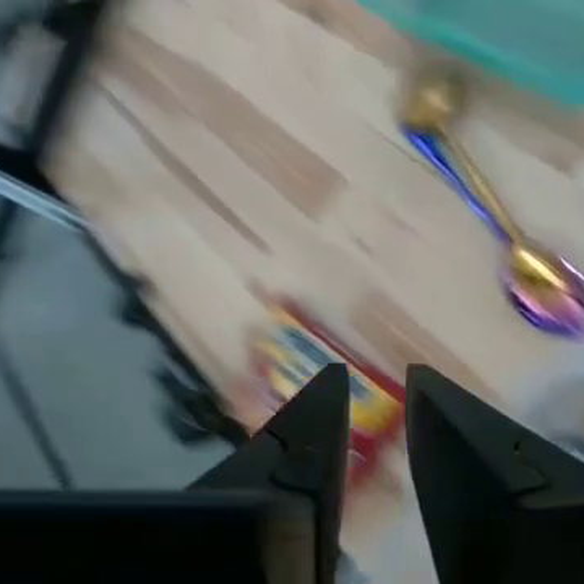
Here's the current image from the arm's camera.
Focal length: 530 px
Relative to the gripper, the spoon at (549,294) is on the right.
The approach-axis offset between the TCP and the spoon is 21.7 centimeters.
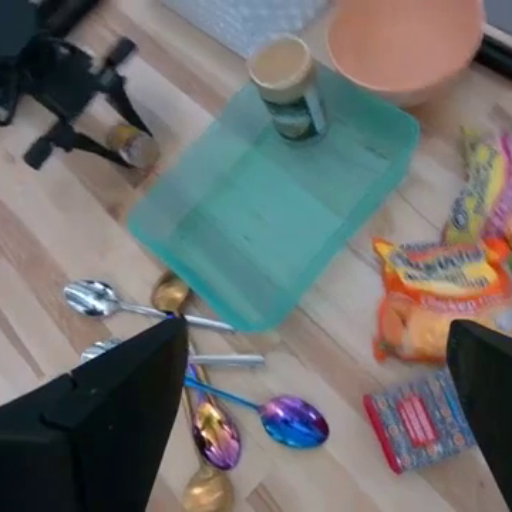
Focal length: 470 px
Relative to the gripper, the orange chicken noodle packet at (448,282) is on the right.
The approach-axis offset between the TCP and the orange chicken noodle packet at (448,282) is 27.2 centimeters.
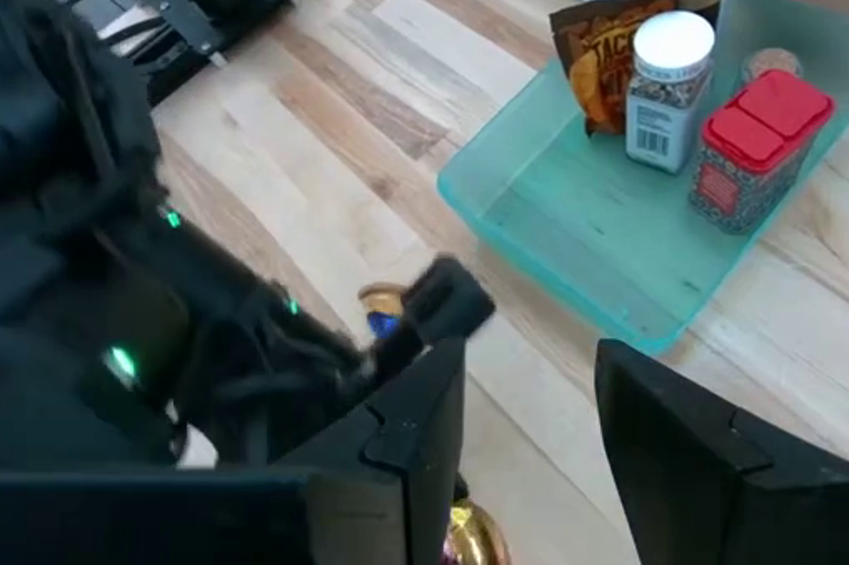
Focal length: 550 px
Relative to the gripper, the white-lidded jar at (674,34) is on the right.
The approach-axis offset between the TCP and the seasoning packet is 27.0 centimeters.
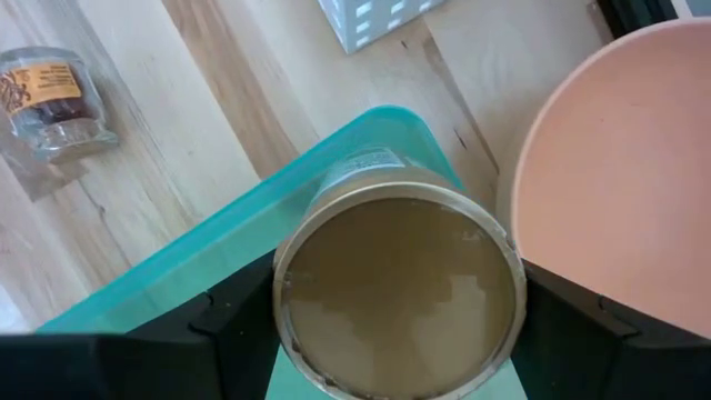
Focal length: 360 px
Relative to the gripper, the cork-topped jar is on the left.
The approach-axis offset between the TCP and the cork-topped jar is 9.2 centimeters.
